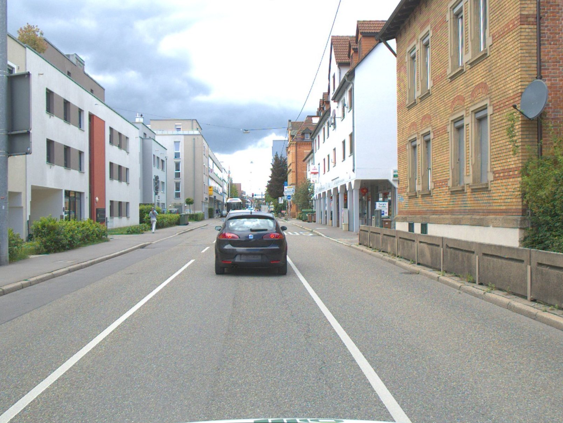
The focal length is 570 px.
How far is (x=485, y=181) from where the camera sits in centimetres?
1581

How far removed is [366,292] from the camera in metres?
10.8

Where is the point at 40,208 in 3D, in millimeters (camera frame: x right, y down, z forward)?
(-14926, -150, 34923)

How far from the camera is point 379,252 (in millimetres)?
19634

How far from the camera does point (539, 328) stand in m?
7.72

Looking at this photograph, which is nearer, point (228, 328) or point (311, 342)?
point (311, 342)

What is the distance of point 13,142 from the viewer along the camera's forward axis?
608 inches

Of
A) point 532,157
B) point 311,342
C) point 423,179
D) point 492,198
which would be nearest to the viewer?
point 311,342

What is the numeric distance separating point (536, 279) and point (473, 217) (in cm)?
693

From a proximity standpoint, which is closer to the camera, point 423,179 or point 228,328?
point 228,328

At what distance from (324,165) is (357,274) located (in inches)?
1581

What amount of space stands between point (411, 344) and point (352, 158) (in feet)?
97.6

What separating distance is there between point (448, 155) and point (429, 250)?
15.3ft

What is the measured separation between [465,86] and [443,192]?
355 cm

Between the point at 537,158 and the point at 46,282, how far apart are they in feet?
37.5

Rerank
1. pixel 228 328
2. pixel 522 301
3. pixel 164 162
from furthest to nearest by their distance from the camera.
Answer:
1. pixel 164 162
2. pixel 522 301
3. pixel 228 328

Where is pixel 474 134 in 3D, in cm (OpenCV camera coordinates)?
(537, -203, 1594)

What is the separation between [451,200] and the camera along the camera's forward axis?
58.6 feet

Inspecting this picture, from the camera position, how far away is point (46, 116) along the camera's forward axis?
1265 inches

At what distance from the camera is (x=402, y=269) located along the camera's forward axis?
49.9ft

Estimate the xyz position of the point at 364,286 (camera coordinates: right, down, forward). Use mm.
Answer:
(1701, 1448, 11668)

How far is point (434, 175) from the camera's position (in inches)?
773

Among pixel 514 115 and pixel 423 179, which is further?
pixel 423 179
